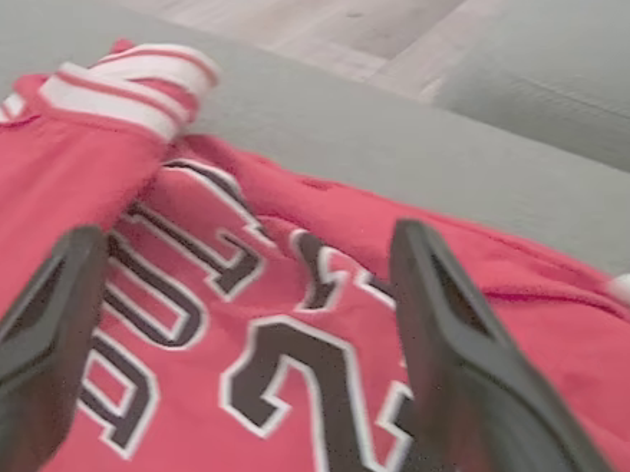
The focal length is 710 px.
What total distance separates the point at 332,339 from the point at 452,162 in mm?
165

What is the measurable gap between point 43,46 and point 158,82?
0.616 feet

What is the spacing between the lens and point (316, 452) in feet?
0.678

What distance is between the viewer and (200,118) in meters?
0.352

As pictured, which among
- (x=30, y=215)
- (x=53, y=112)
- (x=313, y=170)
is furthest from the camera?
(x=313, y=170)

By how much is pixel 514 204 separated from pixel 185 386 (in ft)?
0.578

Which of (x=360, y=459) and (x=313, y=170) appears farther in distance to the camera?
(x=313, y=170)

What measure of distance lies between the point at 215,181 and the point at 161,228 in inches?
1.19

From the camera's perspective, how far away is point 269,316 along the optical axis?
23.1cm

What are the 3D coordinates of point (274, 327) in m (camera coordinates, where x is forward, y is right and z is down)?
(0.226, -0.013, 0.029)

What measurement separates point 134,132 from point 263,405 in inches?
4.07

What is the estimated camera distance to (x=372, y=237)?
0.260 meters

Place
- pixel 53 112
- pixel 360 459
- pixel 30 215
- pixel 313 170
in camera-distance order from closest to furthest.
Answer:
pixel 360 459, pixel 30 215, pixel 53 112, pixel 313 170

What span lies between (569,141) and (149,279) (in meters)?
0.366

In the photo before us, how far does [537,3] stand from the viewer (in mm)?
622

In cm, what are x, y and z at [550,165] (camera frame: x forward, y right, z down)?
(36.8, 11.7, -3.6)

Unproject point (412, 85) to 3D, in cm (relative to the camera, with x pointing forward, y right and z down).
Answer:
(121.1, 16.3, -25.7)

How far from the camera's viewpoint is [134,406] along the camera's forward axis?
21.4cm

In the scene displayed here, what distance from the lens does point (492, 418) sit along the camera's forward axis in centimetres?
7.7

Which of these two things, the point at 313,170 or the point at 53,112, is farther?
the point at 313,170

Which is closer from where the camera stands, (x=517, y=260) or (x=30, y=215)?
(x=30, y=215)

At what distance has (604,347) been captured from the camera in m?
0.227

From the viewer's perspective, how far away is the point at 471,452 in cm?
8.0
